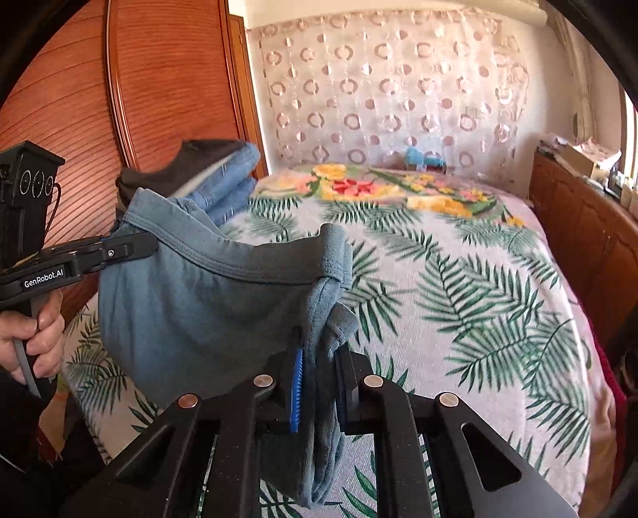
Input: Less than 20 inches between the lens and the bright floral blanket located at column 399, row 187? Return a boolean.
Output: false
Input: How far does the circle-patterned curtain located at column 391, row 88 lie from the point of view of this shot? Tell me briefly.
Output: Looks like 55.1 inches.
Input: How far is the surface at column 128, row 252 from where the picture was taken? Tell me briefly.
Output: Depth: 6.0 inches.
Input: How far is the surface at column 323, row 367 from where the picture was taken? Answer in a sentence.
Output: The surface at column 323, row 367 sits about 4.1 inches away.
